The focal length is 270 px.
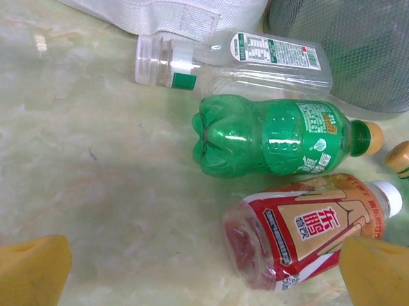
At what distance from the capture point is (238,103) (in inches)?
7.50

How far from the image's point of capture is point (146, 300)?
0.173m

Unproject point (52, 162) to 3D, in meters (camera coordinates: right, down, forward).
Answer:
(-0.111, 0.007, 0.196)

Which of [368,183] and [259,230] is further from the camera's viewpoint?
[368,183]

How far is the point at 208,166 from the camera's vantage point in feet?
0.624

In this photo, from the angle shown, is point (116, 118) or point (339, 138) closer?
point (339, 138)

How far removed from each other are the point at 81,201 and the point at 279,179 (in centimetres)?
15.9

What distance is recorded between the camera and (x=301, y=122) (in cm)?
19.1

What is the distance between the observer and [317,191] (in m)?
0.176

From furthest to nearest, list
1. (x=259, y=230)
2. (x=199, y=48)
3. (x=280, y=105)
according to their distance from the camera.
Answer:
(x=199, y=48)
(x=280, y=105)
(x=259, y=230)

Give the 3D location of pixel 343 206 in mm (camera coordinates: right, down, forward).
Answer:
(88, 34, 172)

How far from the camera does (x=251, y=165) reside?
191 millimetres

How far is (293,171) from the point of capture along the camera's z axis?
0.205 m

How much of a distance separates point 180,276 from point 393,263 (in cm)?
14.3

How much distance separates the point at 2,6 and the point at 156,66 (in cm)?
17.1

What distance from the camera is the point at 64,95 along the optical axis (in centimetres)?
22.3

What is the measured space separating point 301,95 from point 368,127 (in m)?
0.064

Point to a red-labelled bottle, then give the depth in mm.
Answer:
(305, 232), 158 mm
